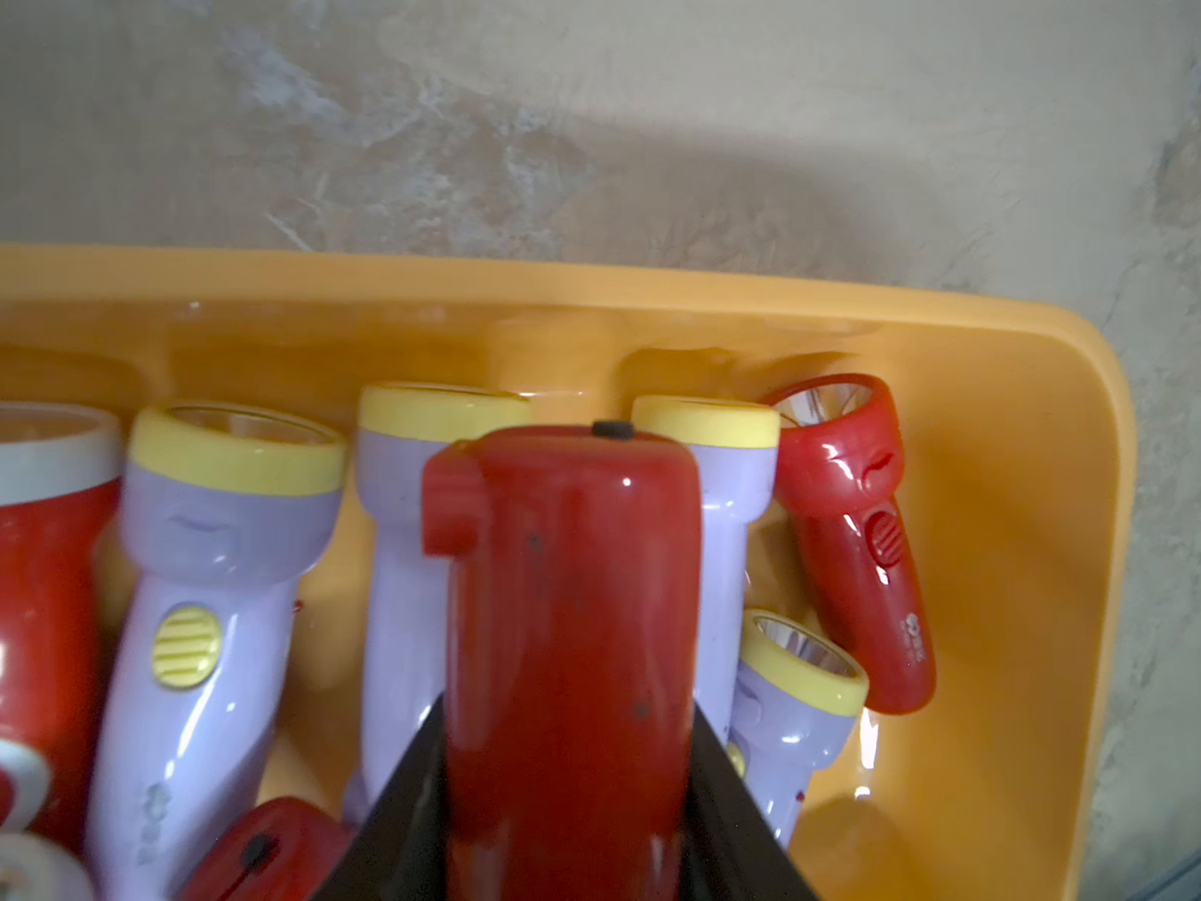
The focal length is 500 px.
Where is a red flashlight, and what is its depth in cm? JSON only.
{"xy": [569, 609], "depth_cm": 6.0}
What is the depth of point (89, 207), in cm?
12.9
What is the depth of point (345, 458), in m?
0.126
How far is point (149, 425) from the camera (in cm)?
10.5
